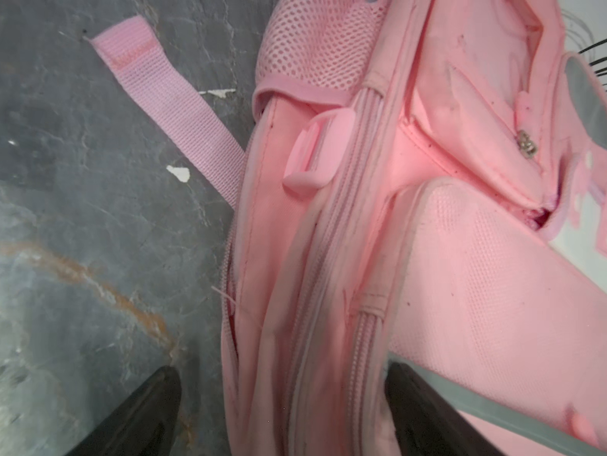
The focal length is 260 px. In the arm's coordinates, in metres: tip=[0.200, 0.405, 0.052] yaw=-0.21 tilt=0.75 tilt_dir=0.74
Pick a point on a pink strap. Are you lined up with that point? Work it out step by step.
Pink strap: at (127, 45)
Going straight down, the gripper lands at: (240, 344)
Error right in the image ≈ -0.056 m
Error up in the image ≈ 0.130 m
Image right, in the arm's axes = (cos(yaw), sin(yaw)) = (cos(-0.21), sin(-0.21)) = (0.978, -0.208)
Image up, in the arm's axes = (-sin(yaw), cos(yaw)) = (0.208, 0.978)
Move = error right × image right + error up × image up = -0.056 × (0.978, -0.208) + 0.130 × (0.208, 0.978) = (-0.028, 0.139) m
Goal = tip + move = (0.200, 0.405) + (-0.028, 0.139) = (0.172, 0.544) m
Length of the move = √((-0.028)² + 0.139²) = 0.142 m
Lined up (within 0.02 m)? 0.142 ≥ 0.02, so no
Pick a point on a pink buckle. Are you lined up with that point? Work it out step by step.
Pink buckle: at (320, 146)
Going straight down, the gripper lands at: (240, 344)
Error right in the image ≈ 0.013 m
Error up in the image ≈ 0.081 m
Image right, in the arm's axes = (cos(yaw), sin(yaw)) = (cos(-0.21), sin(-0.21)) = (0.978, -0.208)
Image up, in the arm's axes = (-sin(yaw), cos(yaw)) = (0.208, 0.978)
Move = error right × image right + error up × image up = 0.013 × (0.978, -0.208) + 0.081 × (0.208, 0.978) = (0.030, 0.077) m
Goal = tip + move = (0.200, 0.405) + (0.030, 0.077) = (0.230, 0.482) m
Length of the move = √(0.030² + 0.077²) = 0.083 m
Lined up (within 0.02 m)? 0.083 ≥ 0.02, so no
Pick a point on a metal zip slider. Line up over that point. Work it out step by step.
Metal zip slider: at (527, 148)
Going straight down, the gripper lands at: (240, 344)
Error right in the image ≈ 0.151 m
Error up in the image ≈ 0.101 m
Image right, in the arm's axes = (cos(yaw), sin(yaw)) = (cos(-0.21), sin(-0.21)) = (0.978, -0.208)
Image up, in the arm's axes = (-sin(yaw), cos(yaw)) = (0.208, 0.978)
Move = error right × image right + error up × image up = 0.151 × (0.978, -0.208) + 0.101 × (0.208, 0.978) = (0.169, 0.067) m
Goal = tip + move = (0.200, 0.405) + (0.169, 0.067) = (0.369, 0.472) m
Length of the move = √(0.169² + 0.067²) = 0.182 m
Lined up already (within 0.02 m)? 0.182 ≥ 0.02, so no
